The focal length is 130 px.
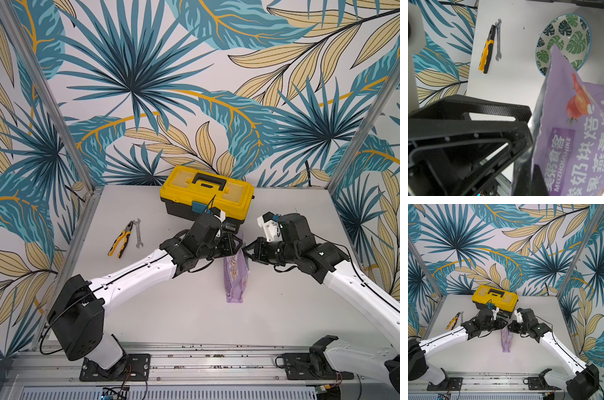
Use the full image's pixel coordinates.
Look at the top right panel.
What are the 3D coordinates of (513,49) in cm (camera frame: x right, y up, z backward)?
(2.6, 15.1, -44.7)

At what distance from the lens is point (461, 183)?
0.10m

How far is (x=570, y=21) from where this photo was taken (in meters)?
0.24

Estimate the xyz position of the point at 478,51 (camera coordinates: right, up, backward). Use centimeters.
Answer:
(-11.8, 19.6, -63.6)

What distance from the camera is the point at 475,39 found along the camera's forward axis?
67.0cm

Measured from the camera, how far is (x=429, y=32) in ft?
2.14

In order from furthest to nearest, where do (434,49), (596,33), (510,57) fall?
(434,49), (510,57), (596,33)

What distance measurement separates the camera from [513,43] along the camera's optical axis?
0.45 metres

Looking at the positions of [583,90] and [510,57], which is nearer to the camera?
[583,90]

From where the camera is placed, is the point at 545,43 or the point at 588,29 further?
the point at 545,43

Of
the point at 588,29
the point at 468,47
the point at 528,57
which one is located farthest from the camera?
the point at 468,47

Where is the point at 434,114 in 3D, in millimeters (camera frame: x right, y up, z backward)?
(-57, -13, -124)

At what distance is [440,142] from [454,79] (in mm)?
699

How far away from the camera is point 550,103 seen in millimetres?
84

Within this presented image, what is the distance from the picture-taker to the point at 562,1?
0.965 feet

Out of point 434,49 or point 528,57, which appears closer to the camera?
point 528,57

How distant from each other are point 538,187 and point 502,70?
43.7cm

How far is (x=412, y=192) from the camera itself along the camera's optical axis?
0.09 meters

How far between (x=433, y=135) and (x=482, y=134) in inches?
1.02

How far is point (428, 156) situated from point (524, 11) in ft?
1.46

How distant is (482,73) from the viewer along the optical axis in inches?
23.60

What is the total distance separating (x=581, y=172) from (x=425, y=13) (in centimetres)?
77.2

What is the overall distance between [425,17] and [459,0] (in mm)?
183
